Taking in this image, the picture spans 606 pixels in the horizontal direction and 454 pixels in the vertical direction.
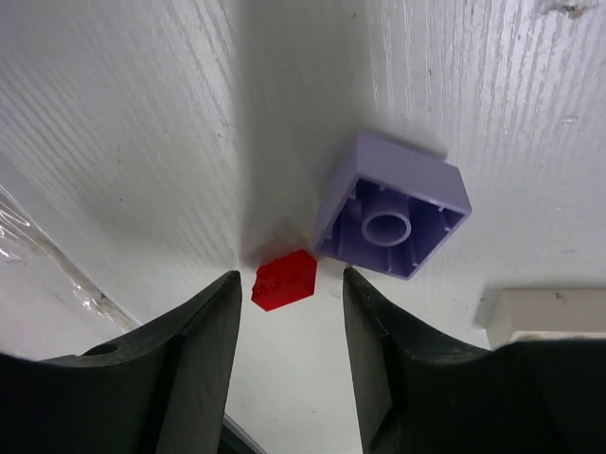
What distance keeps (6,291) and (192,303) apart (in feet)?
0.467

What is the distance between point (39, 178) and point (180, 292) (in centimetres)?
7.4

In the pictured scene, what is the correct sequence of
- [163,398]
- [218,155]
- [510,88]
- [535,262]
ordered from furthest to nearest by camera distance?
[535,262] > [218,155] > [510,88] > [163,398]

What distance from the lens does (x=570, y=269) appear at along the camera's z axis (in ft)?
0.450

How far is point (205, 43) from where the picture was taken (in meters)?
0.091

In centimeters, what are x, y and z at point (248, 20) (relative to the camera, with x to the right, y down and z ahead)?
(-1.3, -4.9, 8.7)

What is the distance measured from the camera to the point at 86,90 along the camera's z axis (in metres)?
0.104

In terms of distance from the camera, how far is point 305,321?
7.17 inches

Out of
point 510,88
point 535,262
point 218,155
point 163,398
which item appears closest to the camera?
point 163,398

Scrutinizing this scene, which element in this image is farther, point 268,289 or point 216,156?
point 268,289

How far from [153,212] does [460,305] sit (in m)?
0.130

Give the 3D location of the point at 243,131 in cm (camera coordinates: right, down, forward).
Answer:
(-1.8, -2.8, 10.9)

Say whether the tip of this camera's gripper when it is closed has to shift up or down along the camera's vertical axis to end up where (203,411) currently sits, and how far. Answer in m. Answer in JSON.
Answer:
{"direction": "down", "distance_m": 0.026}

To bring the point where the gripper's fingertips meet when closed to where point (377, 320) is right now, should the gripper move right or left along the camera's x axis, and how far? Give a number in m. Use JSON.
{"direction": "right", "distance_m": 0.023}

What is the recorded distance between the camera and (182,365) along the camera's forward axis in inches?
3.05

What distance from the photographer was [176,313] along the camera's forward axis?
3.86 inches

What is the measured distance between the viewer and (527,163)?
0.350ft

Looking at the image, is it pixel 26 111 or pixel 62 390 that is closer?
pixel 62 390

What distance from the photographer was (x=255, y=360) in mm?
220

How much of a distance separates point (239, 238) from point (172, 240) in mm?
28

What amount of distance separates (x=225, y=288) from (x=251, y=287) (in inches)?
1.75

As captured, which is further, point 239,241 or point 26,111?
point 239,241

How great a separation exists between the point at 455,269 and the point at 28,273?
18.8cm

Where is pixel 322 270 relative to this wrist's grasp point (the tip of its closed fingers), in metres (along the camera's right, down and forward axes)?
(0.012, -0.002, 0.003)

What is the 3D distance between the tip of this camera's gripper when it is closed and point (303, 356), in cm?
8.0

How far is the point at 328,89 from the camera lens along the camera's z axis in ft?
0.318

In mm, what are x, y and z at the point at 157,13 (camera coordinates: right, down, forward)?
(-35, -51, 88)
